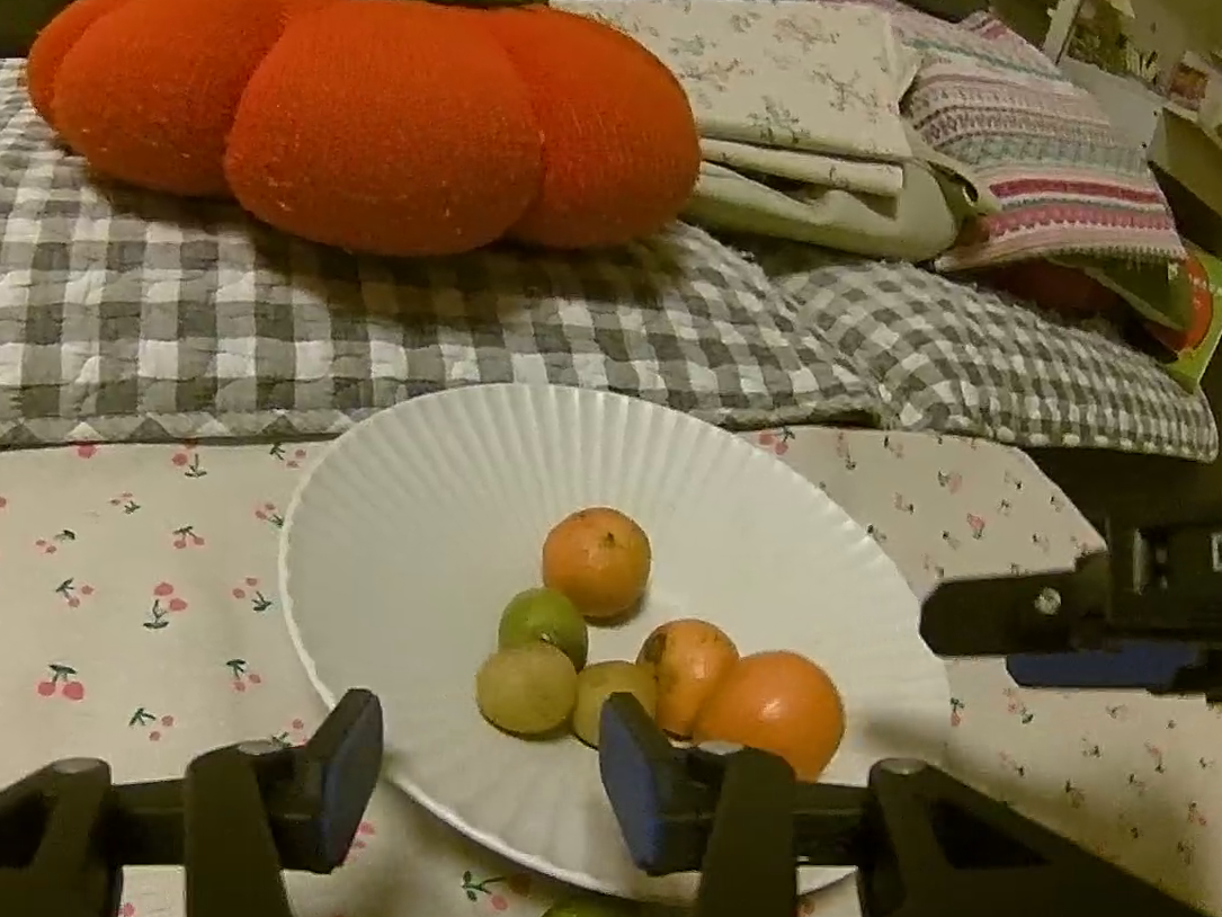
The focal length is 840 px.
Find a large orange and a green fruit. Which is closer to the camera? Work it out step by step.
Large orange: at (774, 699), depth ~ 19.8 cm
Green fruit: at (549, 617), depth ~ 24.1 cm
Depths: 19.8 < 24.1
Closer: large orange
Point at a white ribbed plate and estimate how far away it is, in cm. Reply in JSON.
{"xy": [424, 515], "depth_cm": 27.3}
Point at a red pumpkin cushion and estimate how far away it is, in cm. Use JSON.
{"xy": [380, 124], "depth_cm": 29.0}
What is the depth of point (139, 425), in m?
0.293
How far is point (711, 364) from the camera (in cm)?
39.5
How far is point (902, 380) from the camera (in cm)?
46.9
